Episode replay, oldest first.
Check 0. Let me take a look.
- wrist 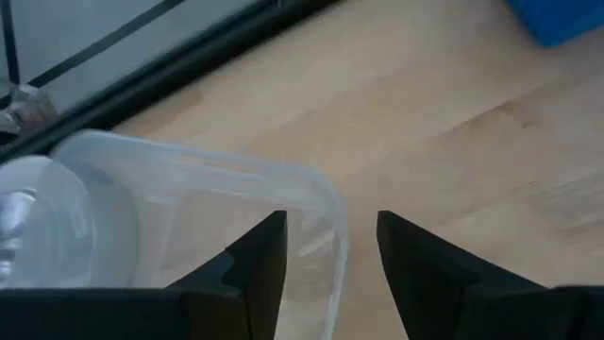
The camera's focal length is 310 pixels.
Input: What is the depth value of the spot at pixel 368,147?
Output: about 18.5cm
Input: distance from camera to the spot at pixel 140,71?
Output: about 22.0cm
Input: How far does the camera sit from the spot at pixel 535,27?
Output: about 16.7cm
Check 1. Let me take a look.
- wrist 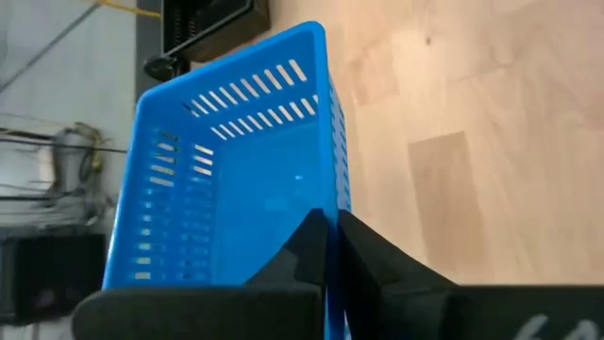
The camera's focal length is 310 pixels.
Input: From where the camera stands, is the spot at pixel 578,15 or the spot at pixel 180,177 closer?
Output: the spot at pixel 180,177
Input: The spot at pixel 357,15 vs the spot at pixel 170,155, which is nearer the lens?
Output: the spot at pixel 170,155
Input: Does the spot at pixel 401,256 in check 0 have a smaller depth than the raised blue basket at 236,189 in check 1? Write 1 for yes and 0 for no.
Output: 1
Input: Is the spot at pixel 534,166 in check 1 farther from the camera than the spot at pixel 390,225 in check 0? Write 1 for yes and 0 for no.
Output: 1
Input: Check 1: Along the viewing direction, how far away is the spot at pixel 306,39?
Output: about 13.9cm
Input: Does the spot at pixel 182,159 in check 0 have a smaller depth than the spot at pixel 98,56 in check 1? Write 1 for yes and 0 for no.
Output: 1
